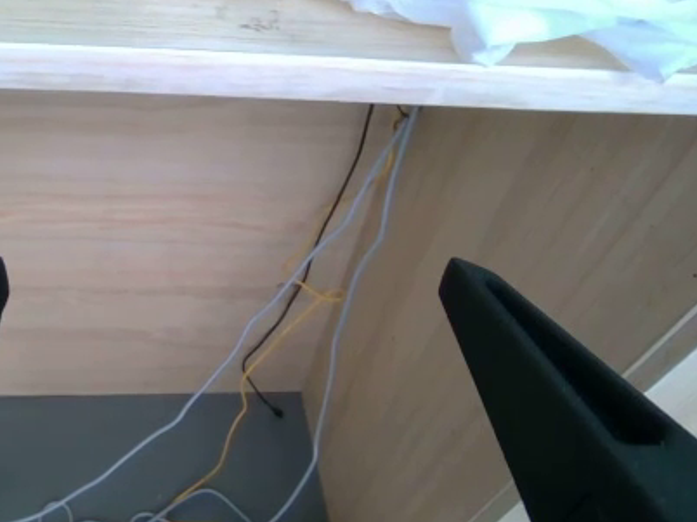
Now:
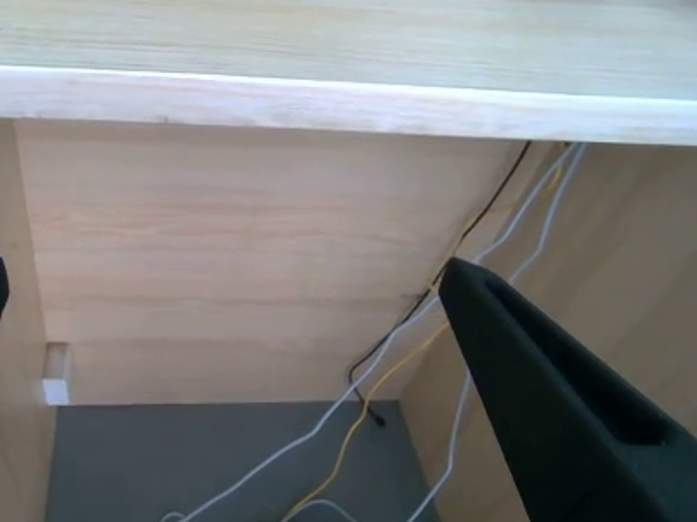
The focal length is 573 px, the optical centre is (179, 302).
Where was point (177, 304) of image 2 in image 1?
[51, 291]
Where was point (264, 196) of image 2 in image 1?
[110, 184]
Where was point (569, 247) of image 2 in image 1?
[404, 232]
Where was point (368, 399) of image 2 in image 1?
[269, 391]
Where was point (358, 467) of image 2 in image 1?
[248, 457]
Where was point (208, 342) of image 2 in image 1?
[92, 330]
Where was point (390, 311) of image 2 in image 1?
[270, 301]
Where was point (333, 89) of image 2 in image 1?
out of view
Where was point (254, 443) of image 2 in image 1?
[146, 431]
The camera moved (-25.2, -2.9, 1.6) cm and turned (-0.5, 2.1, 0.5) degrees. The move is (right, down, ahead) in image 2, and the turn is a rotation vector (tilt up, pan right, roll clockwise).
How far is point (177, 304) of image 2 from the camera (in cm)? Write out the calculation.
Same point in image 1: (51, 291)
Lens distortion: small
Without the rotation = (51, 291) rotated by (0.5, -2.1, -0.5) degrees = (29, 287)
Disparity in x = 29 - 177 = -148 px
Pixels from centre = 29 - 179 = -150 px
Depth = (focal length · move right - pixels from centre · move ahead) / disparity = (573 · (-25.2) - (-150) · 1.6) / (-148) = (-14439.6 - (-240)) / (-148) = -14199.6 / (-148) = 95.9 cm
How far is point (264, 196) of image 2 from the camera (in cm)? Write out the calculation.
Same point in image 1: (110, 184)
Lens distortion: small
Without the rotation = (110, 184) rotated by (0.5, -2.1, -0.5) degrees = (87, 179)
Disparity in x = 87 - 264 = -177 px
Pixels from centre = 87 - 179 = -92 px
Depth = (focal length · move right - pixels from centre · move ahead) / disparity = (573 · (-25.2) - (-92) · 1.6) / (-177) = (-14439.6 - (-147.2)) / (-177) = -14292.4 / (-177) = 80.7 cm
